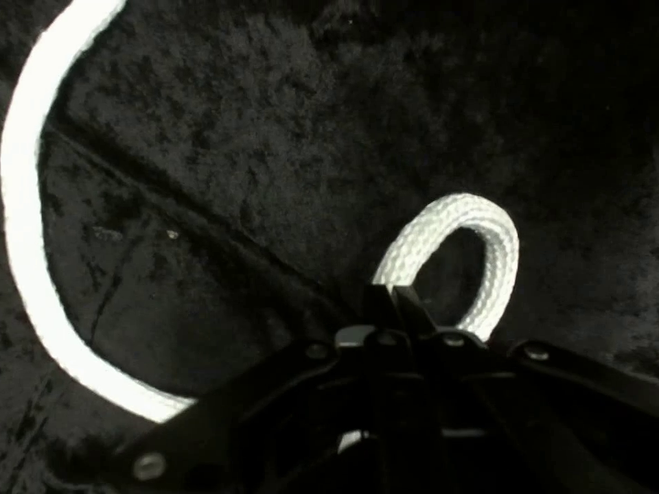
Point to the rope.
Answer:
(24, 192)

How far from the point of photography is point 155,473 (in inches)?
3.20

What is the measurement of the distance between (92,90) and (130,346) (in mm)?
115

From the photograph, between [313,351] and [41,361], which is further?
[41,361]

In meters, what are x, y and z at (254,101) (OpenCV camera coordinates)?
(-0.034, -0.065, 0.222)

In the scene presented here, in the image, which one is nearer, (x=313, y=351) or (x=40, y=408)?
(x=313, y=351)

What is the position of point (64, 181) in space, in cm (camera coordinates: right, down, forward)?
(-11.5, -2.8, 21.2)

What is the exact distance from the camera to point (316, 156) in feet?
0.760

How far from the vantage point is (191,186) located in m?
0.223

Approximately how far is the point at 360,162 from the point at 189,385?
13.3 cm

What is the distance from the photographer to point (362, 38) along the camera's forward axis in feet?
0.746

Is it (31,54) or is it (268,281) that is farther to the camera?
(268,281)

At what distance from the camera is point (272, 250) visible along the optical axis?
0.767ft

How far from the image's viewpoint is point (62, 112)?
20.8cm

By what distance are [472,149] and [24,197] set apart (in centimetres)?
20.1

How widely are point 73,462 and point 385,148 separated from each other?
20.9 cm

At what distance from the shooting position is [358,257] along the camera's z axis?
24.2 centimetres

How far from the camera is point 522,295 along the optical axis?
0.851ft
